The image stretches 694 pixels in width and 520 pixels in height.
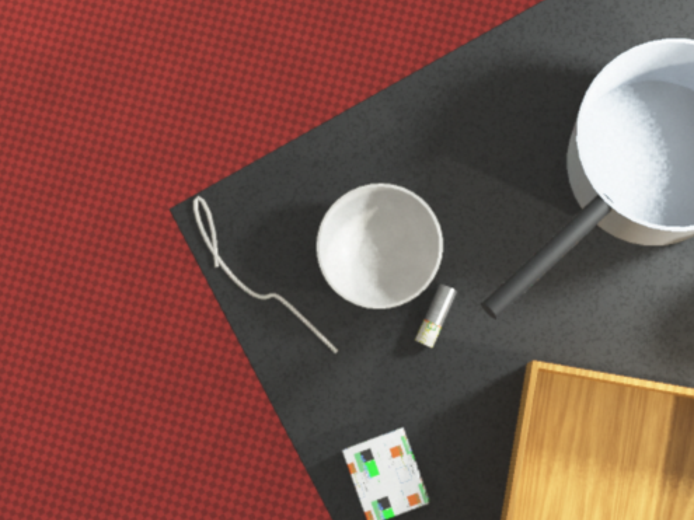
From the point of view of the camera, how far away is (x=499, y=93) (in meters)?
1.082

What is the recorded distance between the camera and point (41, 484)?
6.110 feet

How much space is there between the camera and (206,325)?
6.129ft

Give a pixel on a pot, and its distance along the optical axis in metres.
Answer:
(659, 152), 1.046 metres

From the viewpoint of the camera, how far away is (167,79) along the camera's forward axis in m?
1.952

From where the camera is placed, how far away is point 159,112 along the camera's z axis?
194.4 centimetres

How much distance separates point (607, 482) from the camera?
1.002 metres

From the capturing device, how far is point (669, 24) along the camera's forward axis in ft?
3.509

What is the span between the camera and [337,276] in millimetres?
1046

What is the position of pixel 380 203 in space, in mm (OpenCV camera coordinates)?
(38, -64, 1061)

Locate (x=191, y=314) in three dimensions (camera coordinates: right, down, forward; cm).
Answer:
(-31.1, 11.0, 187.5)
